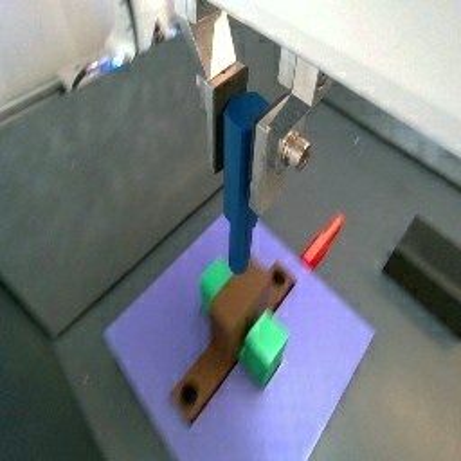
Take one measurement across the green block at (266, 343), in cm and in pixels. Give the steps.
Real size ≈ 6.3 cm
Edge pixels: (248, 374), (278, 325)
Apparent size = √((278 - 248)² + (374 - 325)²) = 57 px
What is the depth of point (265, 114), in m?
0.12
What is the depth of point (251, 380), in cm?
30.9
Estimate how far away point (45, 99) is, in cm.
72.4
